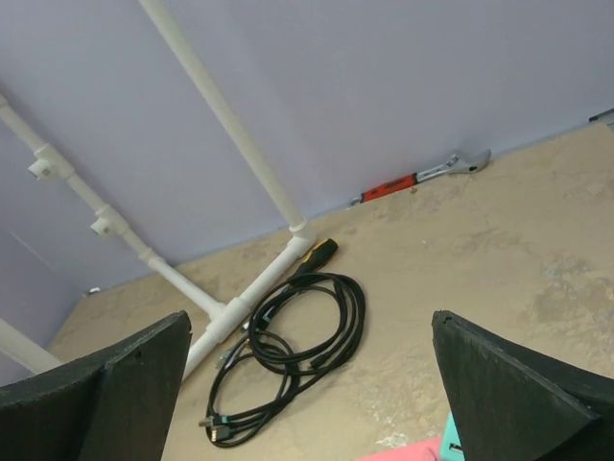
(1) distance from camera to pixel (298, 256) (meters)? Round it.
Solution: About 0.68 meters from the camera.
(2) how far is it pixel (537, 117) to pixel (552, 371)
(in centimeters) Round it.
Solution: Best guess: 67 centimeters.
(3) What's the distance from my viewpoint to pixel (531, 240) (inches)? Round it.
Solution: Depth: 20 inches.
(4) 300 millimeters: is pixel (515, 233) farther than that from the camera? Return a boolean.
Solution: true
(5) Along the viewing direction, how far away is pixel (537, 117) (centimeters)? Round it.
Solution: Looks like 64 centimeters.
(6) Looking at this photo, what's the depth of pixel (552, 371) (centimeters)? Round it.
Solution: It's about 8 centimeters away.
